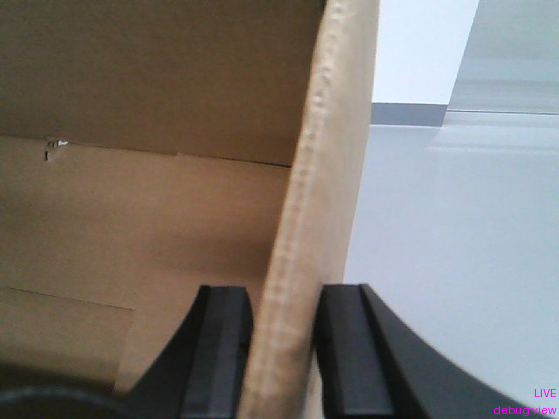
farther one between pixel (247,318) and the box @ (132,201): the box @ (132,201)
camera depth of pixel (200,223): 33.2 centimeters
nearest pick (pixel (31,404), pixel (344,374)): pixel (344,374)
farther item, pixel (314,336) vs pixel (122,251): pixel (122,251)
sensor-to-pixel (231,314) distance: 9.5 centimeters
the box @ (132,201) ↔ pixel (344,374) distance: 29.4 centimeters
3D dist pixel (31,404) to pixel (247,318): 31.1 centimeters
